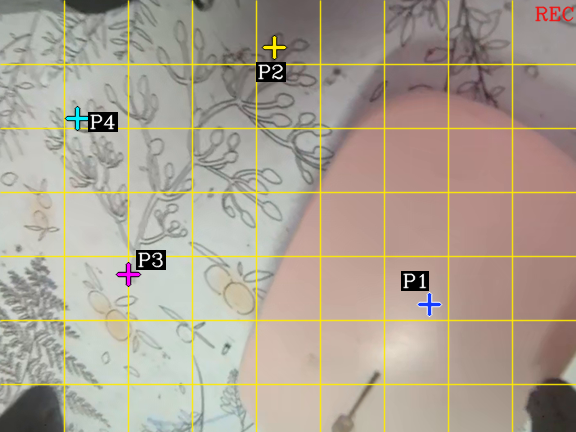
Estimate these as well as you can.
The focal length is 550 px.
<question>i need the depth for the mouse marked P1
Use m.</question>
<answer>0.112 m.</answer>
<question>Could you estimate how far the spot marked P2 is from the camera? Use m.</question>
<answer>0.125 m.</answer>
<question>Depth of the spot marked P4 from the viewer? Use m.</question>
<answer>0.164 m.</answer>
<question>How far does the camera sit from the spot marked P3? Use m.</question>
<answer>0.183 m.</answer>
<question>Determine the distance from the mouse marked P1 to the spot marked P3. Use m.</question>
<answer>0.106 m.</answer>
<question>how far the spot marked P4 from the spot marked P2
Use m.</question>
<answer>0.072 m.</answer>
